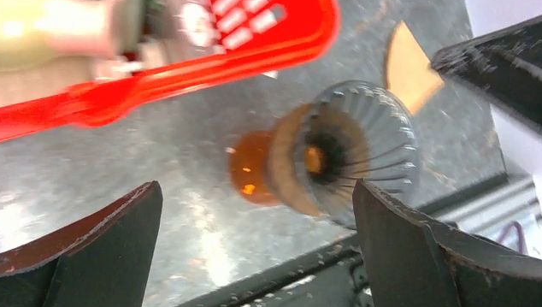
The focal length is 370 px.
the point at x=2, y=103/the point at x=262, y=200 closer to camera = point at x=2, y=103
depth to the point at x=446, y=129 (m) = 0.582
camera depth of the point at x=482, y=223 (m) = 0.597
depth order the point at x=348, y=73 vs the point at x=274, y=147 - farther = point at x=348, y=73
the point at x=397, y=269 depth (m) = 0.104
